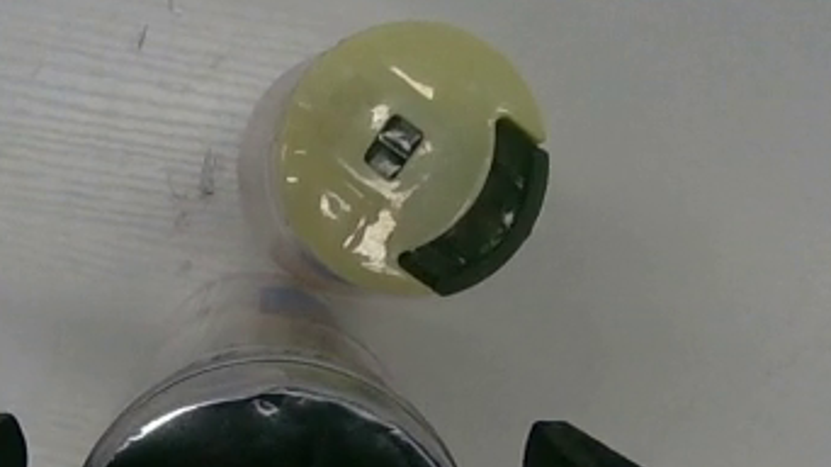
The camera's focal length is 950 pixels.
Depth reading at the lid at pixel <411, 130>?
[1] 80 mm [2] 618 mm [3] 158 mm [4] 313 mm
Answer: [3]
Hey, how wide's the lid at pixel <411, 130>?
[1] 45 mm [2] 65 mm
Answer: [1]
